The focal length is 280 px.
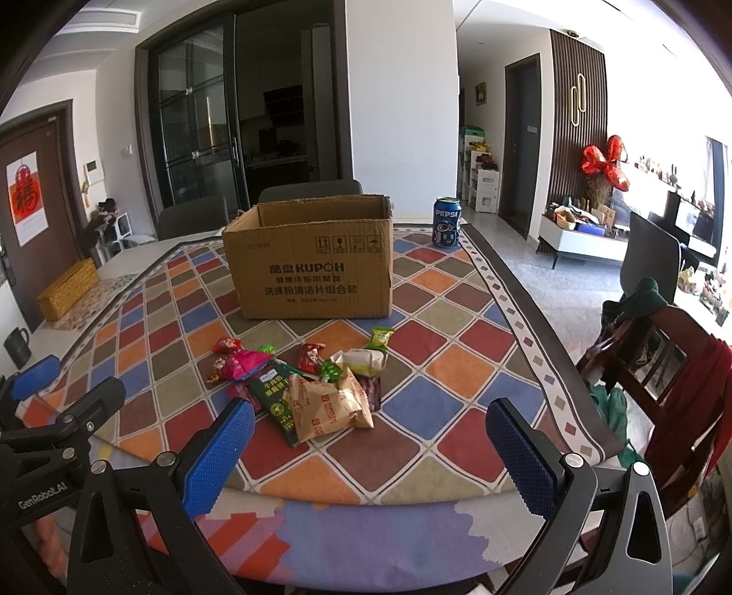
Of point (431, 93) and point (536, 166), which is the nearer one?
point (431, 93)

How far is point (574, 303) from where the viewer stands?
1.685m

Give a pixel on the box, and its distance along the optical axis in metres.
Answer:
(311, 256), 0.353 metres

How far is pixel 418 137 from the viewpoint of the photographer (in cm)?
131.0

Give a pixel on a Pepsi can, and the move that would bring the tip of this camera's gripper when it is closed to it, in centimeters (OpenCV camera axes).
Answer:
[447, 221], offset (17.0, -24.3, 45.4)

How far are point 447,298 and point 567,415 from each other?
0.880 ft

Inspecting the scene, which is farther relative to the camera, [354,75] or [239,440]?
[354,75]

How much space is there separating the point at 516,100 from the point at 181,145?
11.531ft

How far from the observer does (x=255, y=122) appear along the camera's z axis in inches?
113.65

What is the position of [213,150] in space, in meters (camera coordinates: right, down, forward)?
(-1.054, -1.110, 1.450)

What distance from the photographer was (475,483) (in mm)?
206

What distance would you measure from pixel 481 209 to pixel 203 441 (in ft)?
12.921

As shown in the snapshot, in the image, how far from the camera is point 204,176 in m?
1.557

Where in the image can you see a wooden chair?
[692,329]

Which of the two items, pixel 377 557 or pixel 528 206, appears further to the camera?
pixel 528 206

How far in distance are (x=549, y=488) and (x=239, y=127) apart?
2.004 metres

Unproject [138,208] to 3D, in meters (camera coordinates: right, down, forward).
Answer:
(-1.794, -0.832, 1.524)

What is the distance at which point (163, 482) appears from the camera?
5.0 cm

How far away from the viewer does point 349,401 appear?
25.3 cm

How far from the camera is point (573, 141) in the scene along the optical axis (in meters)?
1.669
